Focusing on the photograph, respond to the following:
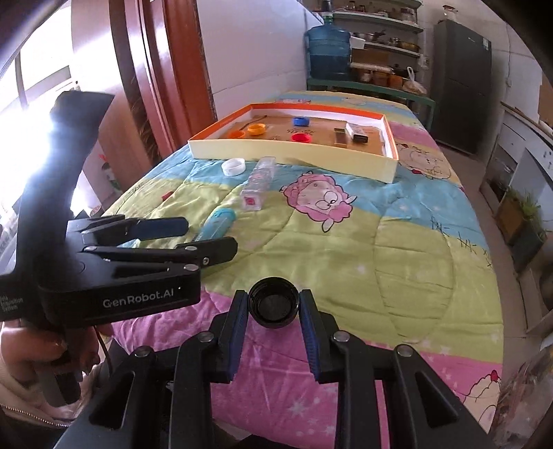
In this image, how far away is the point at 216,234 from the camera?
0.181 meters

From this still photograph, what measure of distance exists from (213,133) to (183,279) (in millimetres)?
330

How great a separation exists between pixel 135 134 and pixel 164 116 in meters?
0.177

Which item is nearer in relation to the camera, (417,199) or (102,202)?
(417,199)

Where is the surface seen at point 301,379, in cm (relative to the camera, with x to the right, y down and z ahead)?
(1.5, 8.9, 9.9)

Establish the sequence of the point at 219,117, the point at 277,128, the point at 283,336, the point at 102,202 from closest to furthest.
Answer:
the point at 283,336
the point at 277,128
the point at 219,117
the point at 102,202

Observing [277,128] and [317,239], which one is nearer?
[317,239]

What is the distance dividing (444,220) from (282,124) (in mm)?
324

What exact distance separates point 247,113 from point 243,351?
1.529 feet

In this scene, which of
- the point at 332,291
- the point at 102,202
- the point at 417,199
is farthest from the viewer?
the point at 102,202

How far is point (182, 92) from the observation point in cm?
34.8

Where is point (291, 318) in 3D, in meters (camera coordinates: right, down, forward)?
(0.008, 0.051, 0.108)

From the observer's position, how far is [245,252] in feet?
0.569

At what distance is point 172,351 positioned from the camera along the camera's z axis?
0.065 meters

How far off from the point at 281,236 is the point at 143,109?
21.00 inches

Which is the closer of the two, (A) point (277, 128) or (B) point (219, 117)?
(A) point (277, 128)

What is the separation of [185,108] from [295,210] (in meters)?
0.358

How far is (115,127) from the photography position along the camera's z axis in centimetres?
47.6

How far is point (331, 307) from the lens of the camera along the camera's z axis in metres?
0.132

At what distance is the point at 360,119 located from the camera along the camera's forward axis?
1.241ft

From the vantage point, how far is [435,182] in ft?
0.765

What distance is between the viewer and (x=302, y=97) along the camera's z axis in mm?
629

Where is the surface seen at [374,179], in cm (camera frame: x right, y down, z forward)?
(11.8, -5.7, 23.6)
